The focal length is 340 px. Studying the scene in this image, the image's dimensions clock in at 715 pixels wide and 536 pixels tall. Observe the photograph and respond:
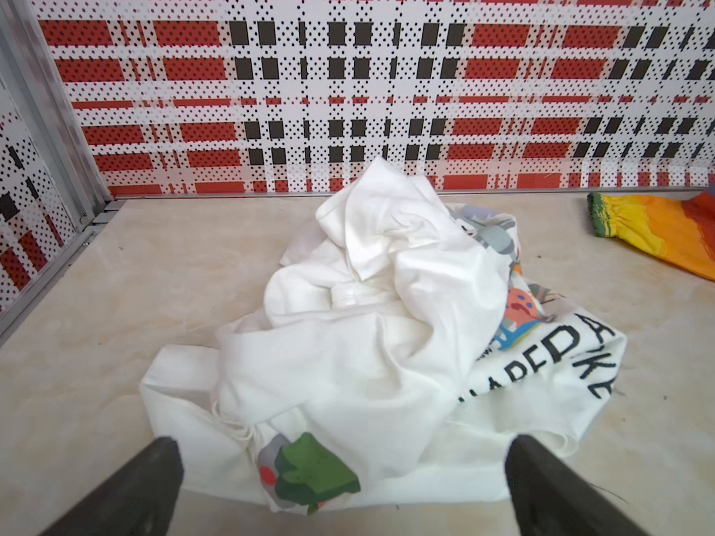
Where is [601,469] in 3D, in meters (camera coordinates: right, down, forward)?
(0.141, 0.109, 0.205)

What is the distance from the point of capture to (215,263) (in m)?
0.33

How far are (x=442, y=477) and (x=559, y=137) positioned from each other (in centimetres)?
48.7

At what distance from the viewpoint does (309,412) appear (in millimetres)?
166

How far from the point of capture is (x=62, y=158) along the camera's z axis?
1.255ft

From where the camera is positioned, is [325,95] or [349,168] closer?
[325,95]

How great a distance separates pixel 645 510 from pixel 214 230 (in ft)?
1.30

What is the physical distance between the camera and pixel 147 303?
285 millimetres

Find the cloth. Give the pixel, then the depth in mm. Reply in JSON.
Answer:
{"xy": [375, 330], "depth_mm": 172}

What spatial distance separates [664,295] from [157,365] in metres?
0.43

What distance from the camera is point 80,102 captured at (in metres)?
0.39

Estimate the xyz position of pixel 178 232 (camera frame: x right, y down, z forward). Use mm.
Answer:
(-198, -37, 366)

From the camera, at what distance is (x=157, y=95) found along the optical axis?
1.296 feet

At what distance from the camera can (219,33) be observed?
1.205ft

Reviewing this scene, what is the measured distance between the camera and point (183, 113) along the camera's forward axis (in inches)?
16.16

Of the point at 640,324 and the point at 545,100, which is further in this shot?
the point at 545,100

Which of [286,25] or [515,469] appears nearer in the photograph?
[515,469]

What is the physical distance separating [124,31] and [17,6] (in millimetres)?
92
